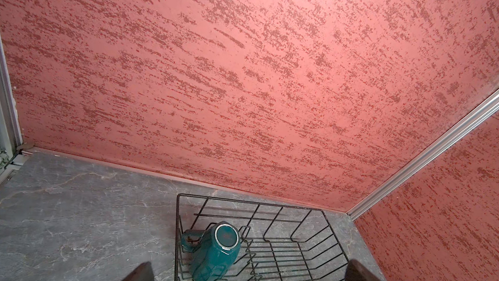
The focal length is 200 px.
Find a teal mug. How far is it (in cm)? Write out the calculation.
Position in the image: (216, 253)
Edge pixels: (206, 228), (223, 276)
Apparent size = sqrt((223 - 206)^2 + (276 - 228)^2) = 51 px
Physical size ≈ 9.2 cm
Depth = focal length * physical size / apparent size = 200 * 9.2 / 51 = 36.1 cm
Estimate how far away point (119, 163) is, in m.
0.53
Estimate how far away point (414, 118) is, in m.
0.62
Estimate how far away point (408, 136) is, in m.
0.68
